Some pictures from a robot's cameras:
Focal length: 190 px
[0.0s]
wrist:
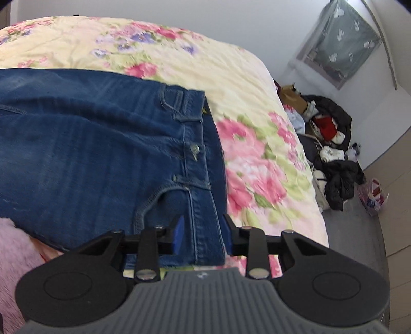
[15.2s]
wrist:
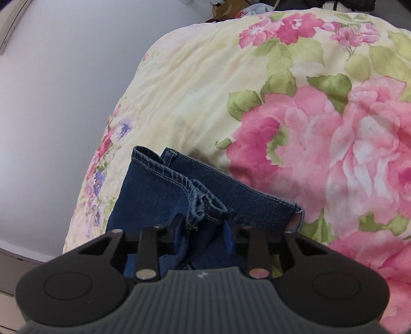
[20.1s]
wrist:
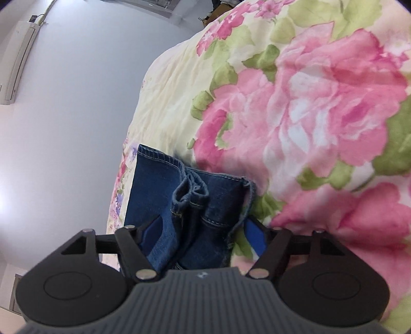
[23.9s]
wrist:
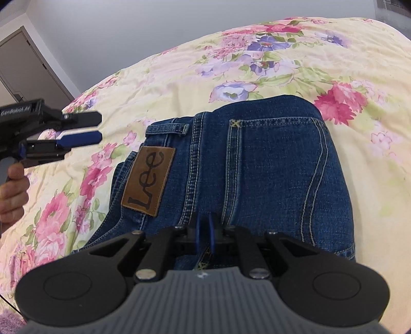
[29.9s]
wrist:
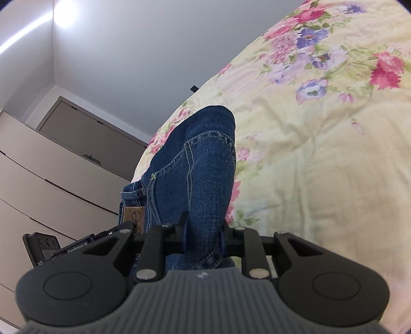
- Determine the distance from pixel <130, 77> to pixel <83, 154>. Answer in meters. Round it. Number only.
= 1.22
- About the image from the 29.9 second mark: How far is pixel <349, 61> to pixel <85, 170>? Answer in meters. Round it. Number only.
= 2.19
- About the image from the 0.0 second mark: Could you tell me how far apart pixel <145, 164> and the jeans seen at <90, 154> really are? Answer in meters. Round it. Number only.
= 0.09
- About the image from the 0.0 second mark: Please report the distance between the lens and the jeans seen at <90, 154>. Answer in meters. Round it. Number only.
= 0.26
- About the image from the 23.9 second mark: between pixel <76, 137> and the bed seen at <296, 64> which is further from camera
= bed seen at <296, 64>
